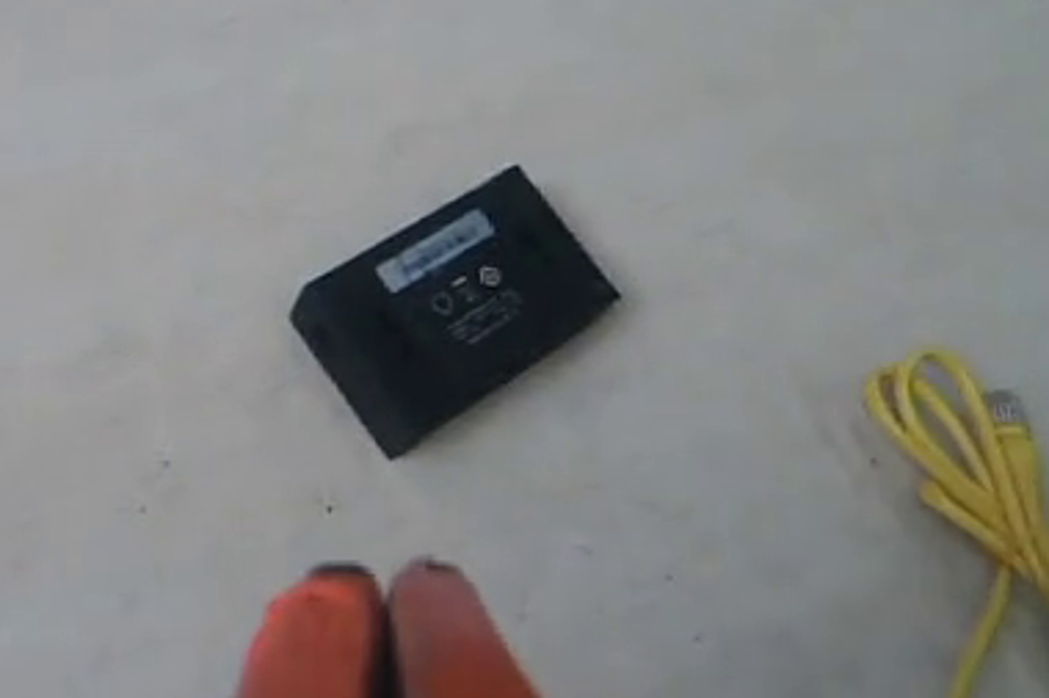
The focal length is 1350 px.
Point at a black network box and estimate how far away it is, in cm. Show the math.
Position in the image: (426, 321)
Endpoints: (336, 381), (564, 226)
Size in the image = sqrt((564 - 336)^2 + (381 - 226)^2) = 276 px
True size ≈ 8.4 cm
Depth = focal length * true size / size in the image = 1350 * 8.4 / 276 = 41.1 cm
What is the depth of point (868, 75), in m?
0.50
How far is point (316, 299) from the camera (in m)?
0.38
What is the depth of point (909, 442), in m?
0.42
